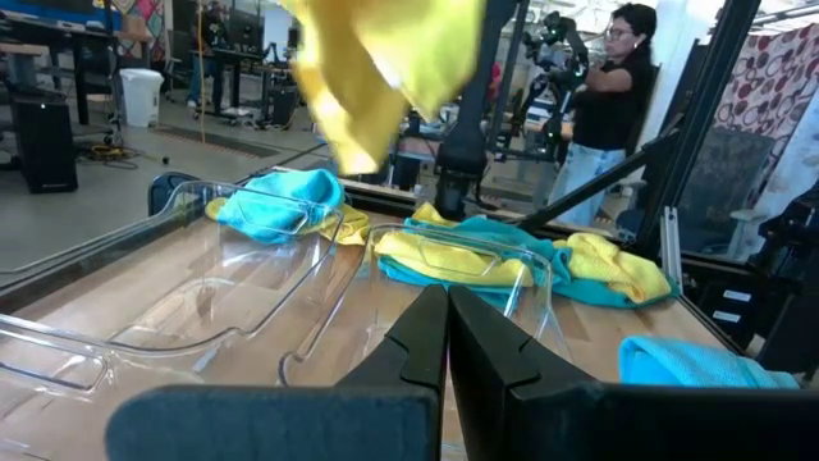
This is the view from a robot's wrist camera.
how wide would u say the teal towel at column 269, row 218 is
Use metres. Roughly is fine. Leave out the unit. 0.15
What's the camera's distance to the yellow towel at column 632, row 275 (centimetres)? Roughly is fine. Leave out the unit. 57
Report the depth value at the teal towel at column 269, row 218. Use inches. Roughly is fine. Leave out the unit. 22
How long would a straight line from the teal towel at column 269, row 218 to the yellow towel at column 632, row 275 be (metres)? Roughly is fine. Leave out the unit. 0.50
